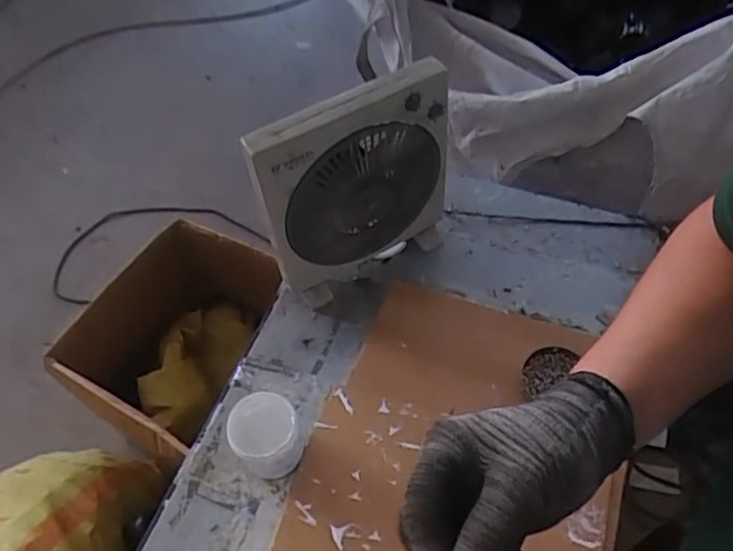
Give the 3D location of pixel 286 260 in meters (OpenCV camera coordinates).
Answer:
(-0.130, -0.024, 1.010)

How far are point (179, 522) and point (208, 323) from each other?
2.126 feet

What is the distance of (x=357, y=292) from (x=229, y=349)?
1.908 ft

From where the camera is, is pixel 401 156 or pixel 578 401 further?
pixel 401 156

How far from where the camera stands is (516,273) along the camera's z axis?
1082 mm

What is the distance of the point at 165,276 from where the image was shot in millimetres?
1364

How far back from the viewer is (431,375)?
986 millimetres

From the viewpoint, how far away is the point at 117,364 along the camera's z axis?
1.427m

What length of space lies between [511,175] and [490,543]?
110.0 cm

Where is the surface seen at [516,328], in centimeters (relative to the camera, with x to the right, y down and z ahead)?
(24.6, 8.7, 102.7)

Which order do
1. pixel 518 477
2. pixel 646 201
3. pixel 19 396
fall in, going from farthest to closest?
pixel 19 396 > pixel 646 201 > pixel 518 477

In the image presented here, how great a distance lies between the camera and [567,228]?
1125mm

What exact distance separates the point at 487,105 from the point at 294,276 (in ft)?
1.815

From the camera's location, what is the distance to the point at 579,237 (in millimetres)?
1110

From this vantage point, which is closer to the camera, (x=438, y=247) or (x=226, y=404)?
(x=226, y=404)

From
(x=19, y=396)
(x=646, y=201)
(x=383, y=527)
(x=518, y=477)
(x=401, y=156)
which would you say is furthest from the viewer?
(x=19, y=396)

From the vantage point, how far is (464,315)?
104.7 cm

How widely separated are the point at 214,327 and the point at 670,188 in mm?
1057

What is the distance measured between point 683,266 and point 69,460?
1.235 meters

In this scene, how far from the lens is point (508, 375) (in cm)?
99.5

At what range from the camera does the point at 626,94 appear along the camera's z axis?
1.245 metres

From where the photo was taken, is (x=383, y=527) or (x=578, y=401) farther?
(x=383, y=527)

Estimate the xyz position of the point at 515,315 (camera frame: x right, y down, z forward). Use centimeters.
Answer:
(24.8, 6.6, 103.9)
